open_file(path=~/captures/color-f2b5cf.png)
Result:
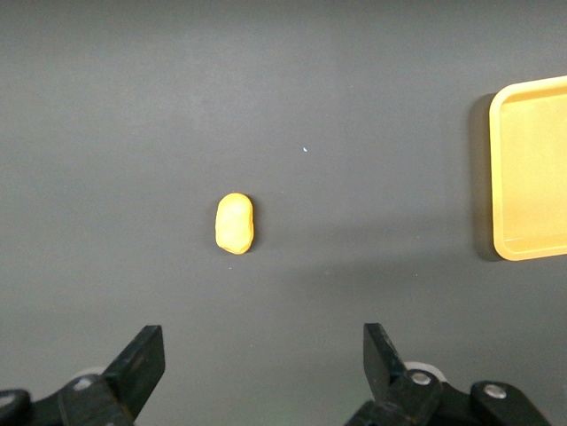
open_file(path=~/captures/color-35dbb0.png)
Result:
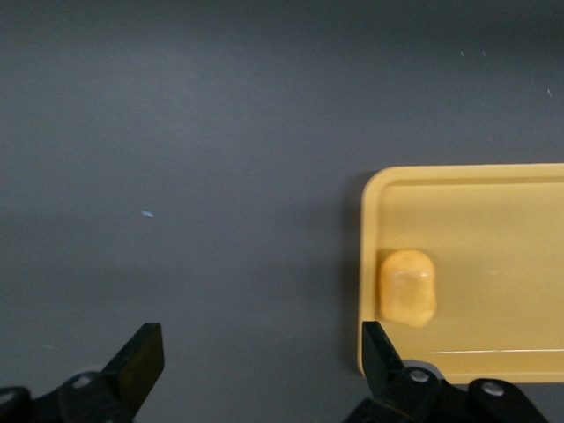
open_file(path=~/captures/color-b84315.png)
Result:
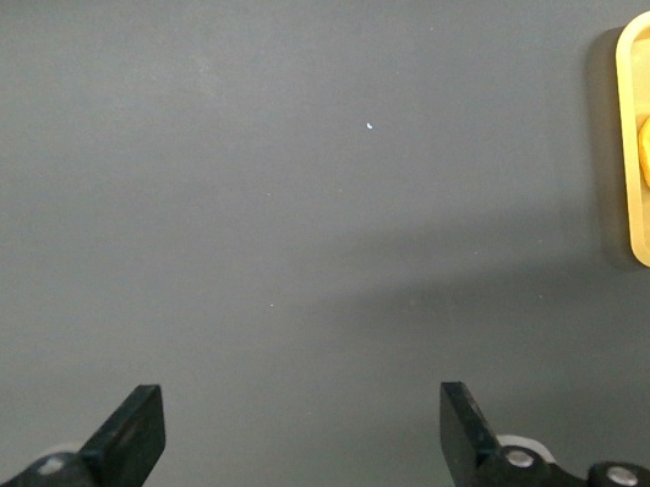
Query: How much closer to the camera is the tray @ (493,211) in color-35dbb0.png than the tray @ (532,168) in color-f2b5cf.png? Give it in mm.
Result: 131
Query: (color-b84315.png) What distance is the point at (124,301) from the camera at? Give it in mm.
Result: 536
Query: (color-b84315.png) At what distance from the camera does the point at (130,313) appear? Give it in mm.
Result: 539
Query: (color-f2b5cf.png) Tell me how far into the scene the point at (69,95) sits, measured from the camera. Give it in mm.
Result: 511
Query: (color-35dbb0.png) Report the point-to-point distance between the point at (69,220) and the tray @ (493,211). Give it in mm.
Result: 492
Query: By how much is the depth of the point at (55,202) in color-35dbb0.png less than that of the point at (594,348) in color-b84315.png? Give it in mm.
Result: 152
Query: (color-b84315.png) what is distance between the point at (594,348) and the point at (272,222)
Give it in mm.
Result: 399
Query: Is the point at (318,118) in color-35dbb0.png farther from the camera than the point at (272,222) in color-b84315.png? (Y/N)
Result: N
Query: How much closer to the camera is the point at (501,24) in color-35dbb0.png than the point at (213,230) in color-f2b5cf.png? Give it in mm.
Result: 195
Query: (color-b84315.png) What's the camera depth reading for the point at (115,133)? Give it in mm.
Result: 496
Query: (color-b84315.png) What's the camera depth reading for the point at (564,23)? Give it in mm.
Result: 469
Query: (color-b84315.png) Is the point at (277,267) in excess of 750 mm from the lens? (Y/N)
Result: N
